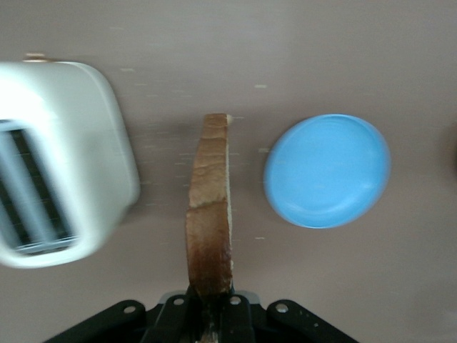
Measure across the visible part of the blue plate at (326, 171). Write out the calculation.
Physical size ~ 19.9 cm
Edges: (327, 114), (327, 228)
Size in the image = 228 - 114 = 114 px
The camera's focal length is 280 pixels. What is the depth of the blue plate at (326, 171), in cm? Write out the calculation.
Depth = focal length * physical size / size in the image = 280 * 19.9 / 114 = 48.9 cm
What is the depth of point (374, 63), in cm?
41.8
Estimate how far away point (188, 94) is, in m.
0.416
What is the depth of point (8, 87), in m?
0.249
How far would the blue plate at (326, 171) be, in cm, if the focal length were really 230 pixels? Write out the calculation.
Depth = focal length * physical size / size in the image = 230 * 19.9 / 114 = 40.1 cm
